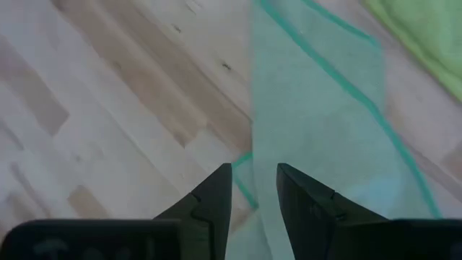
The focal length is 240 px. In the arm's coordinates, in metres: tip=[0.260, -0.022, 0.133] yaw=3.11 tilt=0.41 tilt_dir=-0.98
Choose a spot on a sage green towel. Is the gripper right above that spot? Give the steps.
Sage green towel: at (424, 21)
Spot straight below the gripper: (275, 145)
Gap right in the image ≈ 0.130 m
Gap up in the image ≈ 0.116 m
Image right, in the arm's axes = (cos(yaw), sin(yaw)) = (cos(3.11), sin(3.11)) = (-1.000, 0.032)
Image up, in the arm's axes = (-sin(yaw), cos(yaw)) = (-0.032, -1.000)
Move = gap right * image right + gap up * image up = 0.130 * (-1.000, 0.032) + 0.116 * (-0.032, -1.000) = (-0.134, -0.112) m
Goal = tip + move = (0.260, -0.022) + (-0.134, -0.112) = (0.126, -0.134) m
Distance to move = sqrt((-0.134)^2 + (-0.112)^2) = 0.175 m
Lined up (within 0.02 m)? 0.175 >= 0.02, so no
